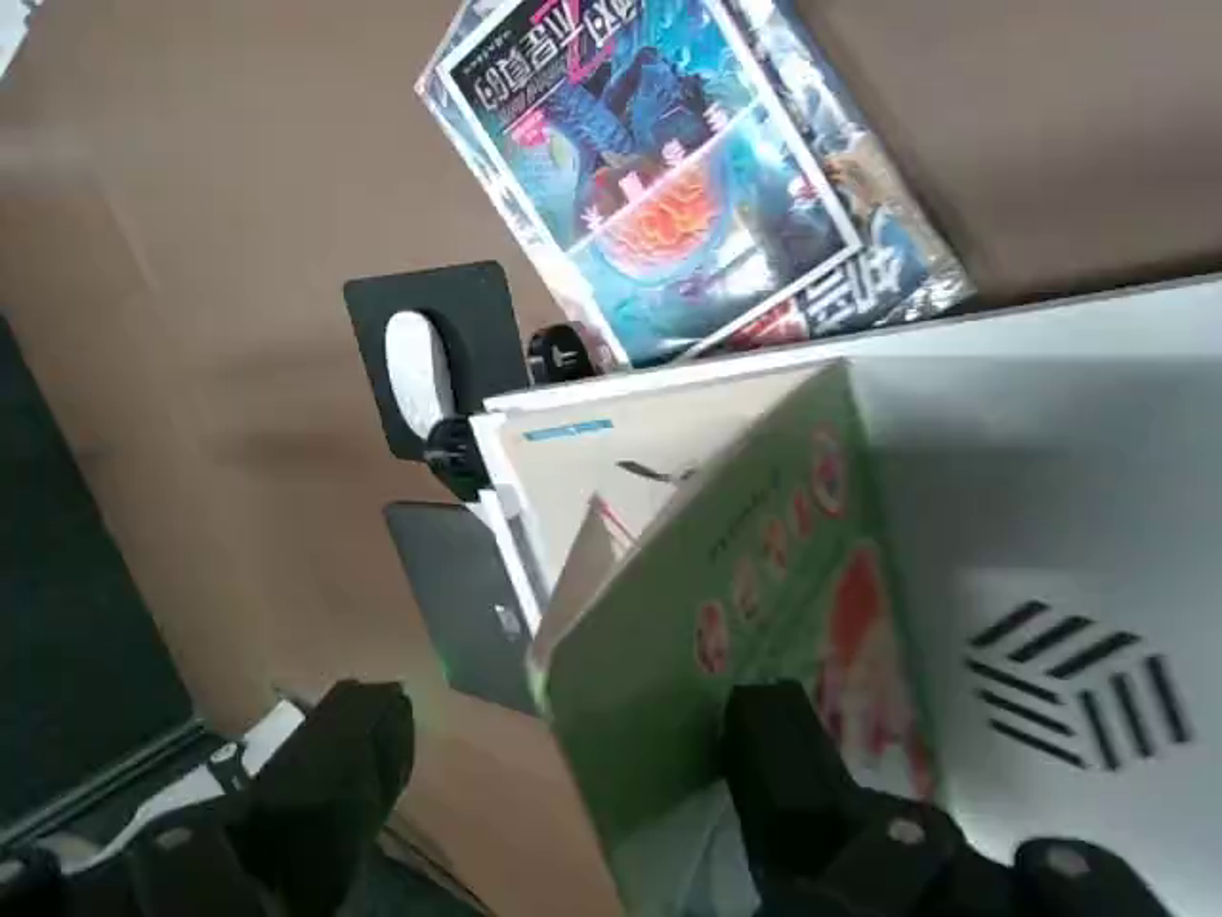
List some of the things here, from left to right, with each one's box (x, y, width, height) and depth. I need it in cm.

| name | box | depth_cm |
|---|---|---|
| black mouse pad | [344, 262, 185, 198] | 54.0 |
| black mouse pad | [384, 502, 153, 212] | 68.6 |
| white computer mouse | [386, 311, 68, 128] | 57.6 |
| colorful magazine | [439, 0, 422, 365] | 37.3 |

